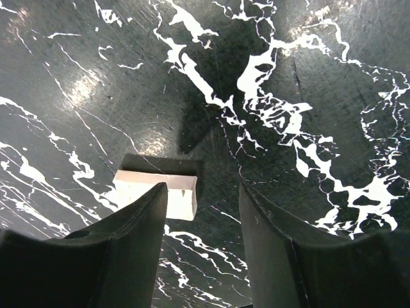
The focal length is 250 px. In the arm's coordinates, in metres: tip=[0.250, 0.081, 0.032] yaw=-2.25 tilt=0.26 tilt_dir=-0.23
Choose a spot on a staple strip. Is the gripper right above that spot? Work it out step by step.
Staple strip: at (180, 200)
Where the gripper would land: (206, 168)
Error right in the image ≈ -0.015 m
Error up in the image ≈ -0.016 m
Image right, in the arm's axes = (cos(yaw), sin(yaw)) = (cos(-2.25), sin(-2.25)) = (-0.628, -0.778)
Image up, in the arm's axes = (-sin(yaw), cos(yaw)) = (0.778, -0.628)
Move = error right × image right + error up × image up = -0.015 × (-0.628, -0.778) + (-0.016) × (0.778, -0.628) = (-0.003, 0.022) m
Target = tip + move = (0.250, 0.081) + (-0.003, 0.022) = (0.247, 0.103) m
Length of the move = √((-0.003)² + 0.022²) = 0.022 m
Lined up (within 0.02 m)? 0.022 ≥ 0.02, so no
